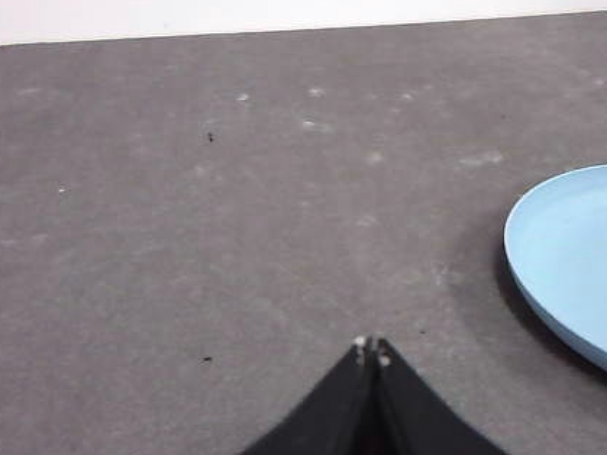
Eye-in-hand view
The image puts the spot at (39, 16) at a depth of 73 centimetres.
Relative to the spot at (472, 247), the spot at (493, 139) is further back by 12 centimetres.
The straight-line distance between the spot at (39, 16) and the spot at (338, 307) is 55 centimetres.
